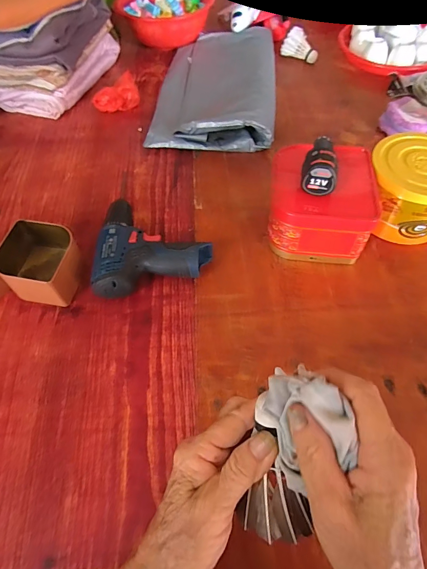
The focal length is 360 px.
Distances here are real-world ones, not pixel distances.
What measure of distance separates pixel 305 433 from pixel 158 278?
0.36m

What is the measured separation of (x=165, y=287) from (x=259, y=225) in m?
0.18

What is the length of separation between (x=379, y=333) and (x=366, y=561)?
0.32 m

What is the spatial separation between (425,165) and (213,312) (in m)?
0.36

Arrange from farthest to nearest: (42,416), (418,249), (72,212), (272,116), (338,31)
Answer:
(338,31) > (272,116) > (72,212) > (418,249) > (42,416)

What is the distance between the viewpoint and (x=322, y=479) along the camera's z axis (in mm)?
195

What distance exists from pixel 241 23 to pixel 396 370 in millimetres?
881

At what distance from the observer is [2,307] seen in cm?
50.6

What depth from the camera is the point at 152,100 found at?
78.3 cm

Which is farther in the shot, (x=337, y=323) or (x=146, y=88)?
(x=146, y=88)

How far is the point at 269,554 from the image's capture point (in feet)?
1.13

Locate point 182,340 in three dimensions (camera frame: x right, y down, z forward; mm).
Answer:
(-42, 74, 472)

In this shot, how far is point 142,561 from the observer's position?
8.59 inches

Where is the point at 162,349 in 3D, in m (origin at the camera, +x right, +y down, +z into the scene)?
(-0.067, 0.085, 0.465)

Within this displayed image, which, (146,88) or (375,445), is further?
(146,88)

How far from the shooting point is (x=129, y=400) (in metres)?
0.43

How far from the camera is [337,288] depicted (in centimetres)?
50.0

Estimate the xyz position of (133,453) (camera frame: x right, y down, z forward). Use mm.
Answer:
(-90, 189, 399)

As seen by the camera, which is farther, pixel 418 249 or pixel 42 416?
pixel 418 249

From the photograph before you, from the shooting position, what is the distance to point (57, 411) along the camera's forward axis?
0.43 metres

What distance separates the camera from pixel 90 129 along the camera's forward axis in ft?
2.40

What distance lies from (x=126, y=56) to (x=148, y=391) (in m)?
0.86

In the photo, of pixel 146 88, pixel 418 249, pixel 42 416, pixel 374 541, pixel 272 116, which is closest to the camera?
pixel 374 541
